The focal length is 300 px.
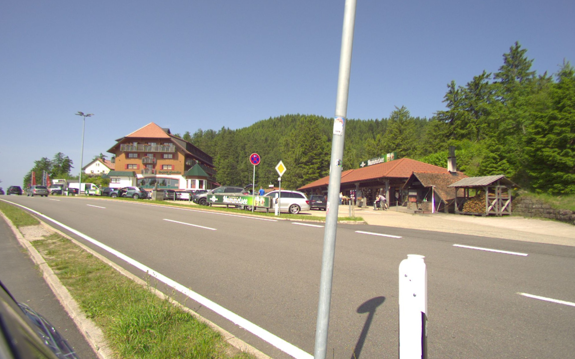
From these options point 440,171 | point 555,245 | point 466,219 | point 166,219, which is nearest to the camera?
point 555,245

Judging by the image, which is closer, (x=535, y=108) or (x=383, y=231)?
(x=383, y=231)

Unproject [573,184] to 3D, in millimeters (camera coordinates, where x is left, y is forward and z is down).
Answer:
(-17899, 19055, 276)

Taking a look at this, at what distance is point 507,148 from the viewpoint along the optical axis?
24.6 metres

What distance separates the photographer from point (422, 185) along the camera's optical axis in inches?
1113

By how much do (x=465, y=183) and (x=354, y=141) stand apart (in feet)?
82.6

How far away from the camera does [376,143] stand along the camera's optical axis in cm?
7550

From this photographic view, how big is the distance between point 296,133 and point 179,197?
3959 centimetres

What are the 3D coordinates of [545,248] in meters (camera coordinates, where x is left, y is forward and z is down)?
(-6.70, 7.91, 1.74)

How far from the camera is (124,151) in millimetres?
77505

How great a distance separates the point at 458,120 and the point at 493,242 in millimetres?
62346

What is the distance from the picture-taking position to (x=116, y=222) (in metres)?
11.8

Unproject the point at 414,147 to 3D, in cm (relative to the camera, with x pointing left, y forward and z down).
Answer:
(-2987, 7098, -731)

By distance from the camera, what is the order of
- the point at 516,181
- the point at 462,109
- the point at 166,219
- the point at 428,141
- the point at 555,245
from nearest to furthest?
the point at 555,245 → the point at 166,219 → the point at 516,181 → the point at 462,109 → the point at 428,141

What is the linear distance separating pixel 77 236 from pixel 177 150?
246 feet

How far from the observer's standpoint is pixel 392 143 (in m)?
70.2

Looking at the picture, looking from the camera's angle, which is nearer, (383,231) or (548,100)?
(383,231)

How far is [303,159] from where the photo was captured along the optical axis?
72.0 m

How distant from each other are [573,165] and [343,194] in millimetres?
29793

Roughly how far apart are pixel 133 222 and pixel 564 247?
45.4 feet

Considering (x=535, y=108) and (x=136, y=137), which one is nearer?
(x=535, y=108)

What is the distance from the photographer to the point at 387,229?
10.9 m

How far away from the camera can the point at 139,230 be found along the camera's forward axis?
9.57 meters
